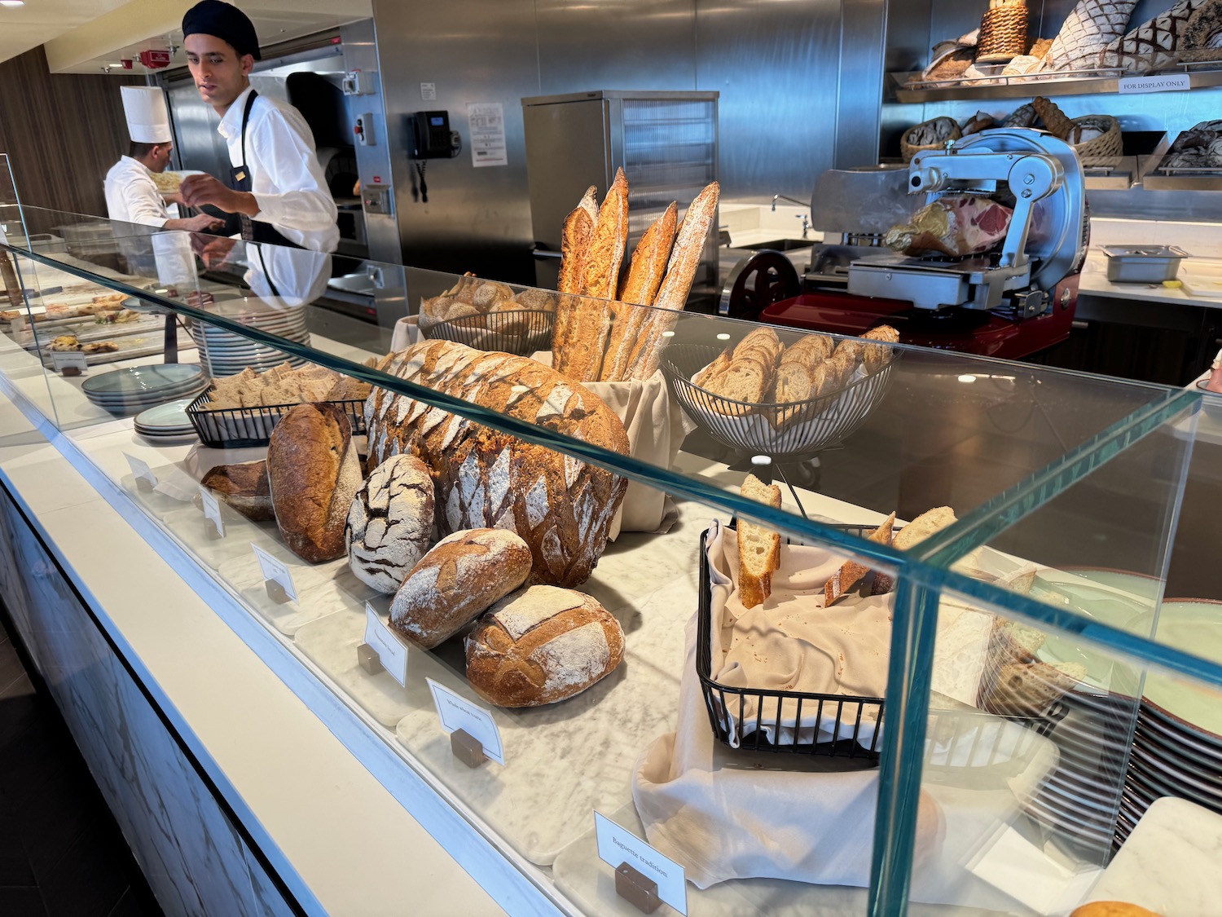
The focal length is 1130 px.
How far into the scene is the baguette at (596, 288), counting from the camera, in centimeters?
171.0 cm
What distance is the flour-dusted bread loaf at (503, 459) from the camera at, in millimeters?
1350 mm
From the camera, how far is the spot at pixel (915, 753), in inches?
32.2 in
